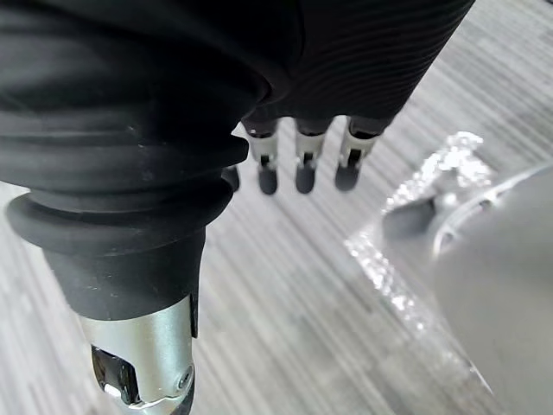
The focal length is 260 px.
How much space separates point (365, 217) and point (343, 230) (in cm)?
5.1

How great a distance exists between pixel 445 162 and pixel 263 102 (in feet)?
1.766

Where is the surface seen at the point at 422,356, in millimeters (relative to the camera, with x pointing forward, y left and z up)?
(493, -282, -259)

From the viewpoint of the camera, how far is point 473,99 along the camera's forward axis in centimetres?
49.7

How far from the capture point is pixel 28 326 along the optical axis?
111.3 centimetres

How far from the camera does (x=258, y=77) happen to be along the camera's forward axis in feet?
0.195

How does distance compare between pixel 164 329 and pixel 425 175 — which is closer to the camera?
pixel 164 329

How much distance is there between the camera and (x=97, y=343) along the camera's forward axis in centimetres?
6.2

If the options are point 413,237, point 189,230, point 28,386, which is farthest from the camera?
point 28,386

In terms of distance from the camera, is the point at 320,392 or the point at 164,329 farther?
the point at 320,392

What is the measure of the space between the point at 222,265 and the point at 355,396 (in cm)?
40.6

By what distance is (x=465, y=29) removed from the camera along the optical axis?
0.509 meters

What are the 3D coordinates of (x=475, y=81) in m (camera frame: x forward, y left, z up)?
(0.498, -0.389, 0.262)

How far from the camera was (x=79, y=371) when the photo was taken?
3.058 feet

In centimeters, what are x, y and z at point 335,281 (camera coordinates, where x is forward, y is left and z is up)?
(55.8, -13.6, -13.3)

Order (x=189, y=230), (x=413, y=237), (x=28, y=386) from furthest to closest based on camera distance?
(x=28, y=386) > (x=413, y=237) > (x=189, y=230)

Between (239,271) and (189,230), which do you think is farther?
(239,271)

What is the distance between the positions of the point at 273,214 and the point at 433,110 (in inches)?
15.24

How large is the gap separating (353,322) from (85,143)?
0.583 m

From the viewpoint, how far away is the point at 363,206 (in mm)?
543

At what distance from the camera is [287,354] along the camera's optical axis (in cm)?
59.5

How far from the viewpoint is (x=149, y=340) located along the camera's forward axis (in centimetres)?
6.3

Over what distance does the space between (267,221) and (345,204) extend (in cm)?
18.3
